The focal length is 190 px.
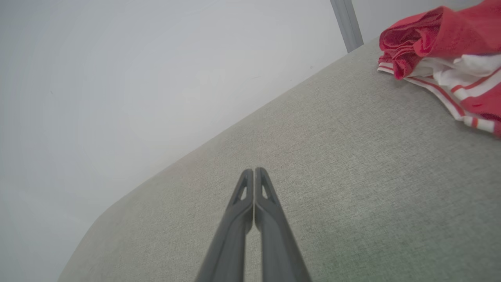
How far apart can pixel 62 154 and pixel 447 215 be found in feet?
3.15

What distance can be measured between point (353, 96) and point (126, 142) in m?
0.69

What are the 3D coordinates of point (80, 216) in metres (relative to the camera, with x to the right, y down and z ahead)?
(-0.739, 0.324, 0.813)

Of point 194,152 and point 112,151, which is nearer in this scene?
point 194,152

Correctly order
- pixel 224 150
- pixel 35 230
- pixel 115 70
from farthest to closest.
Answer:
1. pixel 35 230
2. pixel 115 70
3. pixel 224 150

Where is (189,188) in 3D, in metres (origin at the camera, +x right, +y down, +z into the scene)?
(-0.108, 0.083, 0.342)

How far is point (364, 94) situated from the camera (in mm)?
252

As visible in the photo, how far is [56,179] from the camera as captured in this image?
0.71m

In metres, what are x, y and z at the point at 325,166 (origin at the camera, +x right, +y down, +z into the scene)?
(0.081, 0.027, 0.206)

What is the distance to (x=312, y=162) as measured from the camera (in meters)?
0.22

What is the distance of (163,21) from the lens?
1.535ft

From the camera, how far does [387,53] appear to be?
25.1 cm

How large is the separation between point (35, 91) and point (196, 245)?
65.7cm

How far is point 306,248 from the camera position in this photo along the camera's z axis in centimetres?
16.4

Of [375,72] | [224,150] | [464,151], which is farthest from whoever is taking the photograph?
[224,150]

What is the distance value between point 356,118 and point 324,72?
183 mm

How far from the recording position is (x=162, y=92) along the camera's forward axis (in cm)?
57.4

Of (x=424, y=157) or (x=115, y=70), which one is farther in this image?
(x=115, y=70)

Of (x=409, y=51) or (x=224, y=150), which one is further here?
(x=224, y=150)

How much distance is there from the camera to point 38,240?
0.80 meters

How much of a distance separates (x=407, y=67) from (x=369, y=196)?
0.15 metres

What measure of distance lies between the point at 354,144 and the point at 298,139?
73 mm

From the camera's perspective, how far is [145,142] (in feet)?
2.17
